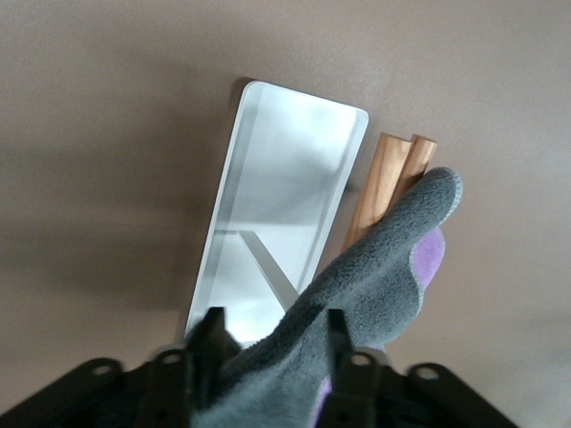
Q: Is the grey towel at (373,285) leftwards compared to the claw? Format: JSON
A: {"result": false}
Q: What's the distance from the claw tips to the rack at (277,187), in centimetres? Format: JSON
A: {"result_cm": 15.4}
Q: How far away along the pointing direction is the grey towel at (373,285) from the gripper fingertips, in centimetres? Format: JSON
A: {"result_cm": 2.6}
